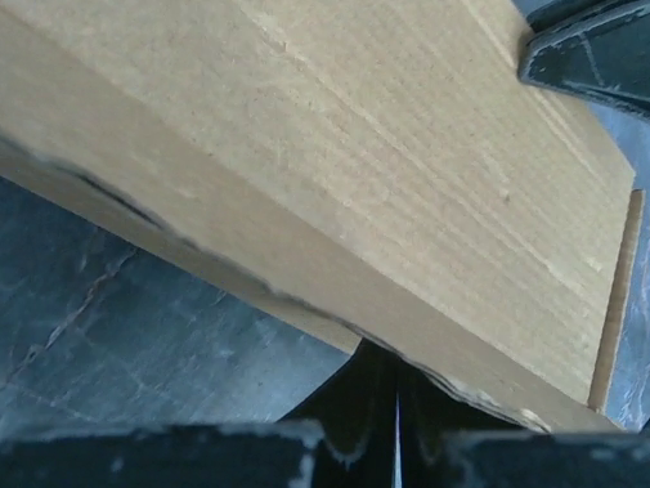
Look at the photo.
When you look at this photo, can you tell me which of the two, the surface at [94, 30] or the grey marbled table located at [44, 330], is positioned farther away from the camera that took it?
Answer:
grey marbled table located at [44, 330]
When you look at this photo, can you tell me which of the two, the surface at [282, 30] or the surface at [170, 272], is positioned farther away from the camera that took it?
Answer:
surface at [170, 272]
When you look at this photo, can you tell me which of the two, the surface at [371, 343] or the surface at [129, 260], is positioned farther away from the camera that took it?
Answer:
surface at [129, 260]
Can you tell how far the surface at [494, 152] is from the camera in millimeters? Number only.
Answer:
147
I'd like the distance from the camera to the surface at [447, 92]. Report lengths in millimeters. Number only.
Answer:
137
